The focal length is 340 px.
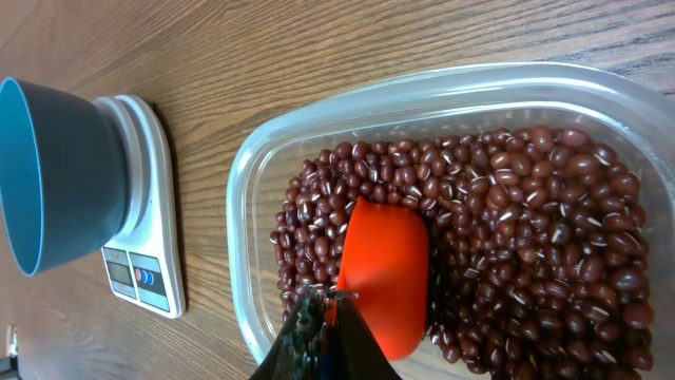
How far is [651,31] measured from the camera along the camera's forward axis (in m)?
0.120

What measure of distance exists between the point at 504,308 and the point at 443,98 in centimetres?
8.0

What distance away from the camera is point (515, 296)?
11.9 centimetres

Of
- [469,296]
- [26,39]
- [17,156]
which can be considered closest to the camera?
[469,296]

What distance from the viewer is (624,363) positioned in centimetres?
9.7

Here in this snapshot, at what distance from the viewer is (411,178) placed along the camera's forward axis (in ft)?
0.445

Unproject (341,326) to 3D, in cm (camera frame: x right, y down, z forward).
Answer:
(0.1, 3.0, 7.4)

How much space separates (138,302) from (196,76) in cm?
24.8

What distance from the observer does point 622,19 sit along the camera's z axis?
0.124 meters

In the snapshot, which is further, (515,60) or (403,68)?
(403,68)

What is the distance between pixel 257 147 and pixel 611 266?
0.127 m

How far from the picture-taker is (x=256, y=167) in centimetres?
15.0

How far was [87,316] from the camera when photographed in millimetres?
521

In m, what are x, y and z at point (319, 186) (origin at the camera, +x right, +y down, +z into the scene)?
(-0.007, -0.001, 0.150)

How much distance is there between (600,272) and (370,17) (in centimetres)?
15.9

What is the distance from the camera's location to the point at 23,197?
346mm

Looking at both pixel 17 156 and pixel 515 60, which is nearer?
pixel 515 60

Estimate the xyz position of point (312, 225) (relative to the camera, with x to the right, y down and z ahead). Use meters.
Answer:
(-0.010, 0.016, 0.150)

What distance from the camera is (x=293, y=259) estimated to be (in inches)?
6.03

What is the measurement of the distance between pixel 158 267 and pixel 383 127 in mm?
283

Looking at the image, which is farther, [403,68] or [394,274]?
[403,68]

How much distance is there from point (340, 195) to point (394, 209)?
2.4 cm

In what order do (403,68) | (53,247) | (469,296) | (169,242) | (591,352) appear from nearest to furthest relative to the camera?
(591,352), (469,296), (403,68), (53,247), (169,242)

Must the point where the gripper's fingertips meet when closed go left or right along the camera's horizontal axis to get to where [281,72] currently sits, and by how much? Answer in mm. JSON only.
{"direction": "left", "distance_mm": 36}

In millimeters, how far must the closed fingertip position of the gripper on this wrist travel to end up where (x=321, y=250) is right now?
48

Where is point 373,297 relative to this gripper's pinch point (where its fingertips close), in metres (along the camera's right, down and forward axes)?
(0.013, 0.002, 0.021)

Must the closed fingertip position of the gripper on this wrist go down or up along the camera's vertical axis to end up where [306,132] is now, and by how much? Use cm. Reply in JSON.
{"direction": "up", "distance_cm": 5.6}
